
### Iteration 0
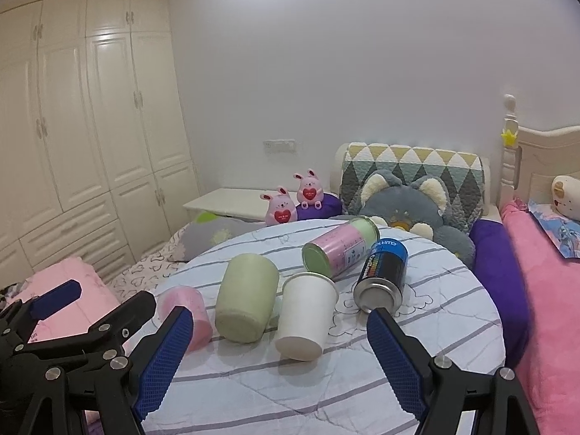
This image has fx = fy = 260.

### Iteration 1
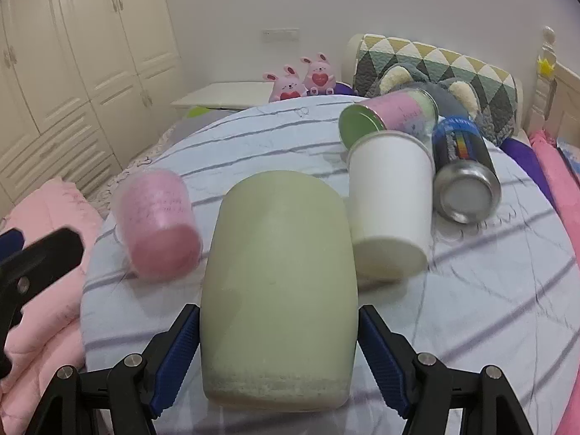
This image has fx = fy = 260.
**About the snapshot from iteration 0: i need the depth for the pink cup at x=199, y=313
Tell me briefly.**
The camera is separated from the pink cup at x=199, y=313 by 296 millimeters.

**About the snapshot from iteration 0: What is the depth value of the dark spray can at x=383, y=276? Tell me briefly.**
The dark spray can at x=383, y=276 lies at roughly 289 millimeters from the camera.

